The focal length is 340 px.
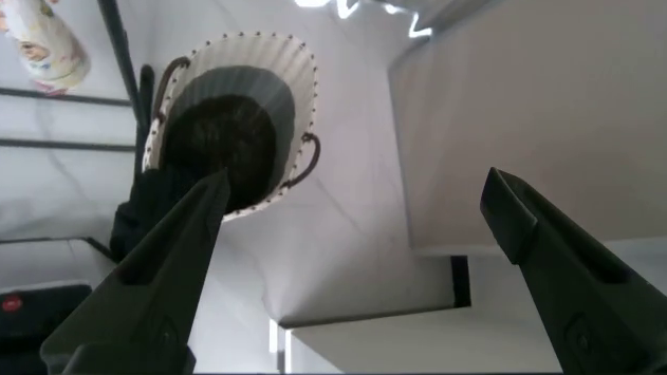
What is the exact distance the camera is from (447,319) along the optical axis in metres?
1.200

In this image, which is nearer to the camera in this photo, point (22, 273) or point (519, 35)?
point (22, 273)

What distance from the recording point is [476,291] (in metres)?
1.374

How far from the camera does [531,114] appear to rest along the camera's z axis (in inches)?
40.09

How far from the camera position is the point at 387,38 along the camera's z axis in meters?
1.514

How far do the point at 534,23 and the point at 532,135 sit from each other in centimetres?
33.6

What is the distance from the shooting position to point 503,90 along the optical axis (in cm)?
109.1

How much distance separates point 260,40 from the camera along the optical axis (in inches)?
31.47

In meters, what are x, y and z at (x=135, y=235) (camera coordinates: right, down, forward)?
(-0.359, 0.087, 0.613)

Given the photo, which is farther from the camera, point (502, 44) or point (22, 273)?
point (502, 44)

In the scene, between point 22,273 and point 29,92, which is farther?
point 29,92

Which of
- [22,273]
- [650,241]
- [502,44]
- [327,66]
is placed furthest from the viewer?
[327,66]

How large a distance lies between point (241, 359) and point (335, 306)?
0.363 metres

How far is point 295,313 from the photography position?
3.885ft

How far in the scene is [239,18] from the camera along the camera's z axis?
1241 mm

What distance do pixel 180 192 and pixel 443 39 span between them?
110.3cm

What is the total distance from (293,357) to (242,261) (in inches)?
13.47

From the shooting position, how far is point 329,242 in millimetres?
1273

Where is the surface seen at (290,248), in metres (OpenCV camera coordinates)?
(-0.154, 0.216, 1.207)

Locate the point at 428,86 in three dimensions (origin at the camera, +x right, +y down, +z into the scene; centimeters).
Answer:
(37.0, -39.6, 133.6)

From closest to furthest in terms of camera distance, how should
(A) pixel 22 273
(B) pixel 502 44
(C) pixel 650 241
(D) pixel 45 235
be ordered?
(A) pixel 22 273
(C) pixel 650 241
(D) pixel 45 235
(B) pixel 502 44

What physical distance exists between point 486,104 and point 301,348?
0.964 metres

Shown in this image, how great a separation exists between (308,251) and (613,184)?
0.913m
